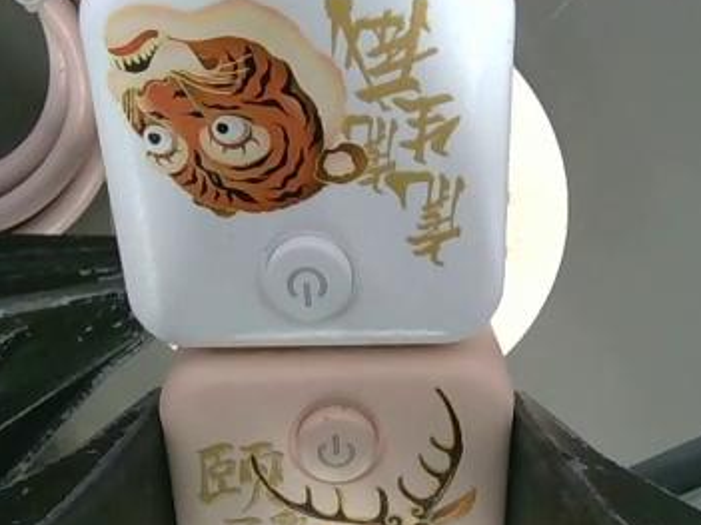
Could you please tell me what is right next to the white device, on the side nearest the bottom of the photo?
A pink device with a round power button is right next to it.
Can I get the width of the tiger near (294, 144), in mm? A rough figure will do. Say it as you would aloud.
thirty millimetres
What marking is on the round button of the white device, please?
The button has a grey power symbol on it.
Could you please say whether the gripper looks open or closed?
Open, around the pink device
